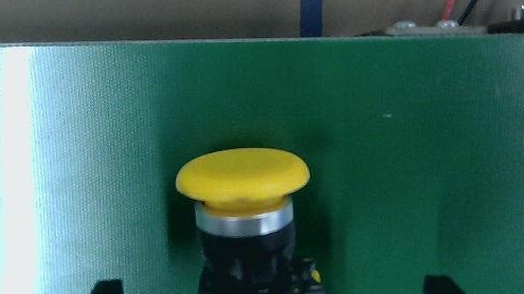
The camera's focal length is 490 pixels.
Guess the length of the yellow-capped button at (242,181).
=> 0.041 m
